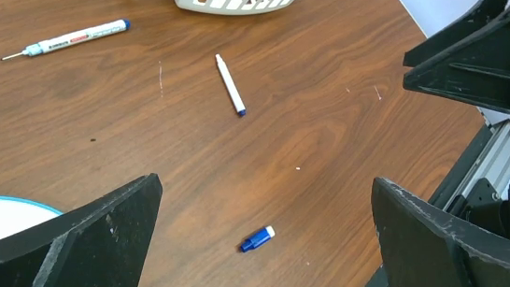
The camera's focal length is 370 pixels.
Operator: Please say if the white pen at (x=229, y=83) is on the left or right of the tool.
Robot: Left.
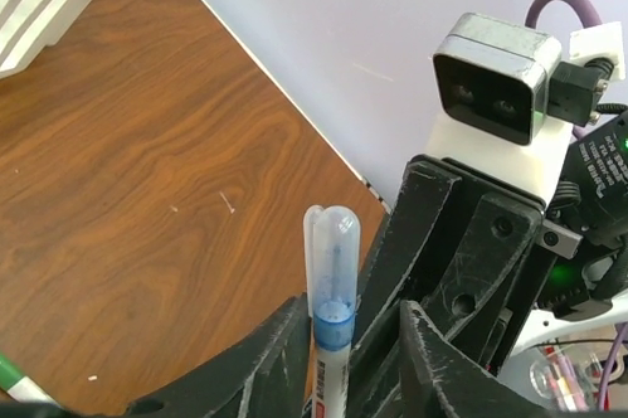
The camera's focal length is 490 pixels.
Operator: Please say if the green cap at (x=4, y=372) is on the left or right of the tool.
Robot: Left.
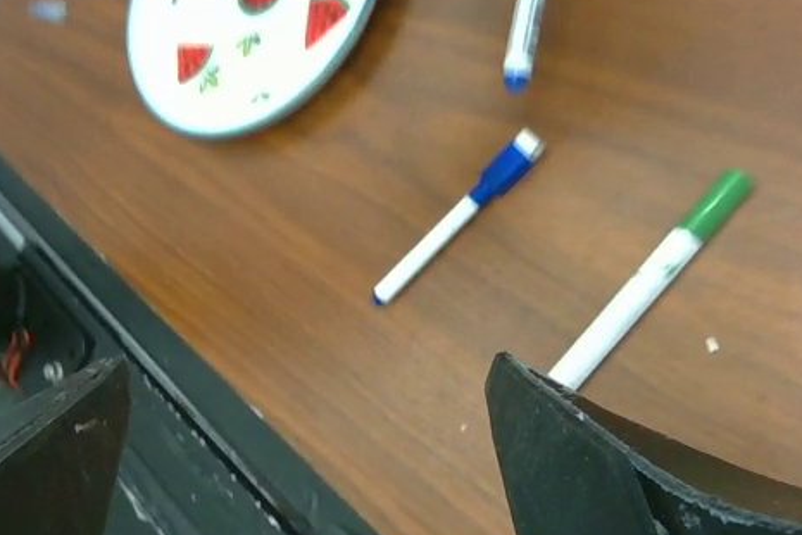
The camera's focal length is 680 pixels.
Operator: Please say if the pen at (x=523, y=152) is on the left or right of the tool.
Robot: Right.
